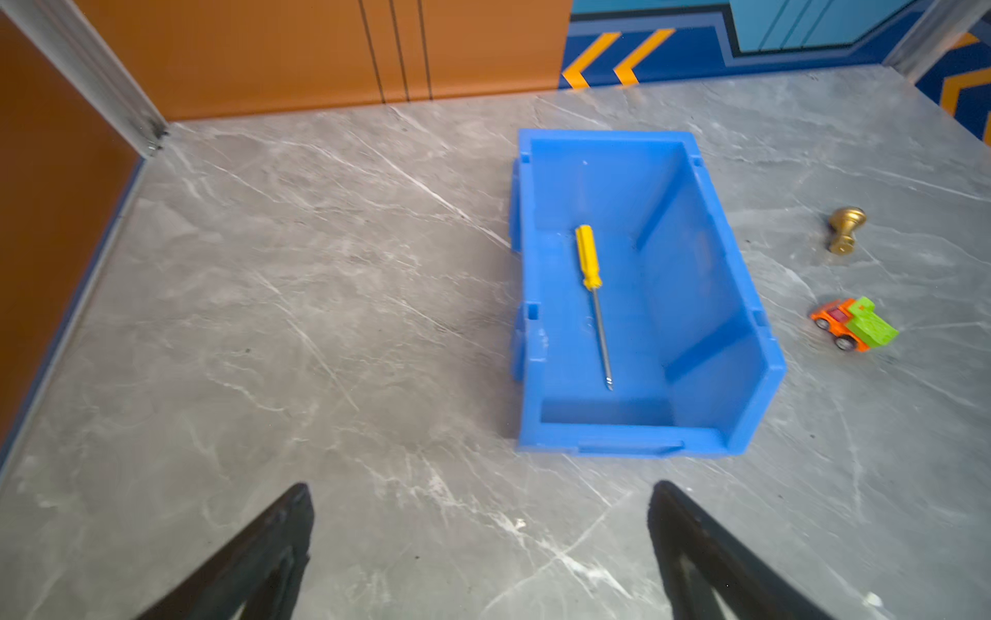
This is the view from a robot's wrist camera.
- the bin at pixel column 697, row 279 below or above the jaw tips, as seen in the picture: above
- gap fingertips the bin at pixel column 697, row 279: 26 centimeters
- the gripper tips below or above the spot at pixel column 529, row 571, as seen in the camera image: above
